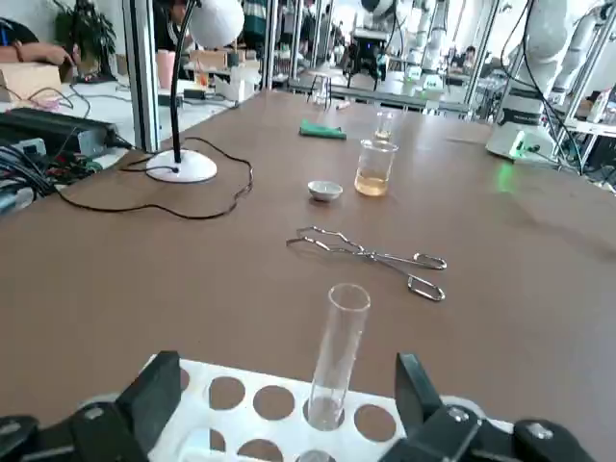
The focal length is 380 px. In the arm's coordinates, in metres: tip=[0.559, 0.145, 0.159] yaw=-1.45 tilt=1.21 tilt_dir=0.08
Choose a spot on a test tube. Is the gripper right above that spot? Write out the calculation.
Test tube: pixel (349, 300)
Going straight down, the gripper lands at: (280, 451)
Error right in the image ~ 0.025 m
Error up in the image ~ 0.020 m
Image right, in the arm's axes = (cos(yaw), sin(yaw)) = (cos(-1.45), sin(-1.45)) = (0.121, -0.993)
Image up, in the arm's axes = (-sin(yaw), cos(yaw)) = (0.993, 0.121)
Move = error right * image right + error up * image up = 0.025 * (0.121, -0.993) + 0.020 * (0.993, 0.121) = (0.023, -0.022) m
New position = tip + move = (0.559, 0.145) + (0.023, -0.022) = (0.582, 0.123) m
Length of the move = sqrt(0.023**2 + (-0.022)**2) = 0.032 m
Lined up (within 0.02 m)? 0.032 >= 0.02, so no
